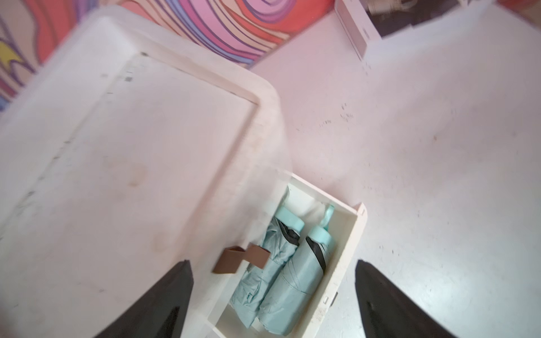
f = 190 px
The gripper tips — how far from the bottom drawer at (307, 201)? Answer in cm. 27.3
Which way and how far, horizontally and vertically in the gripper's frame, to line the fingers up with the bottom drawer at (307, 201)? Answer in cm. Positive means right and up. [6.8, -13.0]
